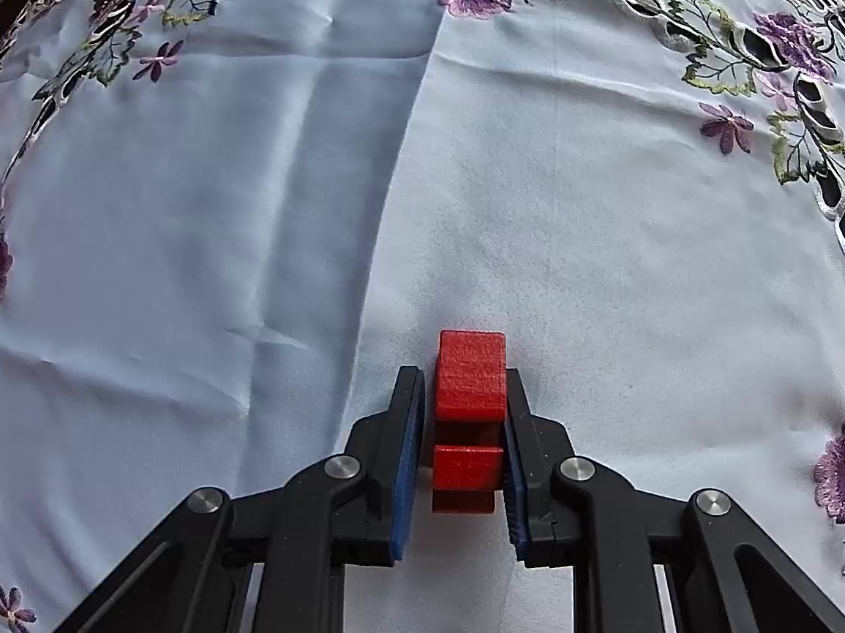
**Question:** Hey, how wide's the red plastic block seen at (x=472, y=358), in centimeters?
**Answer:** 1.6

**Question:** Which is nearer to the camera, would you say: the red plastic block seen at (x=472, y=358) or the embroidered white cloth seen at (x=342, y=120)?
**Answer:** red plastic block

